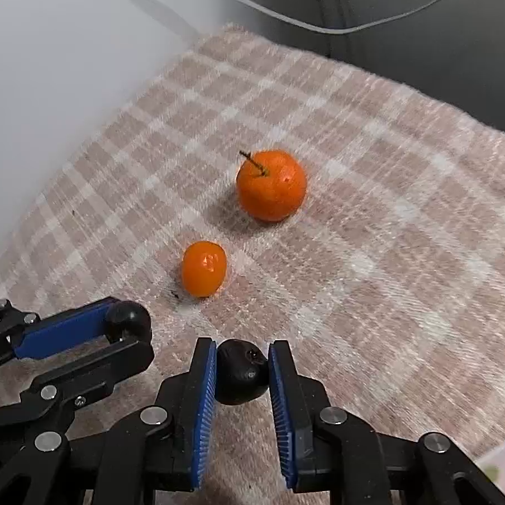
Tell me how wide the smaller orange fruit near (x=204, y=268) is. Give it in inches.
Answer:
about 0.9 in
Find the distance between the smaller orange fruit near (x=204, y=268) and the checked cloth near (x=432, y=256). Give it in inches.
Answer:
about 4.4 in
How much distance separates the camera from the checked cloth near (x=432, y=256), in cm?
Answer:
about 14.7 cm
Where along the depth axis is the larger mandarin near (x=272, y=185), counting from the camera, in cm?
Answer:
about 16.4 cm
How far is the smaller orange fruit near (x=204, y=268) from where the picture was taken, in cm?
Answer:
about 17.0 cm
